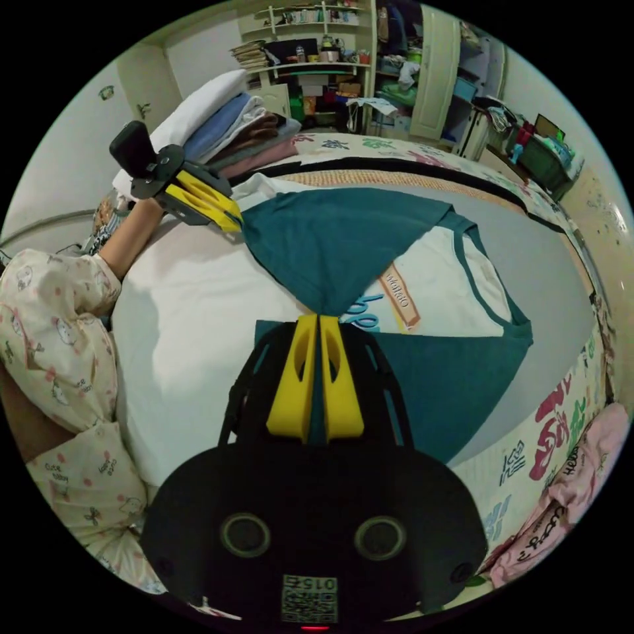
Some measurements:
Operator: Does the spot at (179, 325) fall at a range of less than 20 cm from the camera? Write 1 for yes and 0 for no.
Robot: 0
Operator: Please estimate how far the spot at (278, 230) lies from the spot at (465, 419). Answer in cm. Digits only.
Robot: 57.1
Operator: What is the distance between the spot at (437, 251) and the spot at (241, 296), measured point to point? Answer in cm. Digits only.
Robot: 47.7
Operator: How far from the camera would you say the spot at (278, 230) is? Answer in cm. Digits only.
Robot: 40.7
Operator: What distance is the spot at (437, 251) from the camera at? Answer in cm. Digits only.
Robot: 39.4
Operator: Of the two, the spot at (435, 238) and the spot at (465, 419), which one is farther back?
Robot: spot at (435, 238)
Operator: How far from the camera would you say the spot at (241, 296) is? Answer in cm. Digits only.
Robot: 36.7
